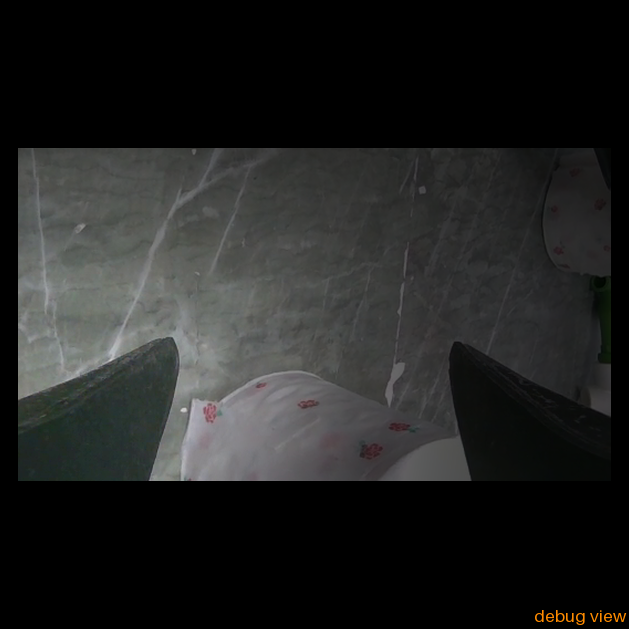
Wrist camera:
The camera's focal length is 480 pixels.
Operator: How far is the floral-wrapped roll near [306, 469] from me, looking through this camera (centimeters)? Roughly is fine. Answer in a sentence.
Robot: That's 19 centimeters.
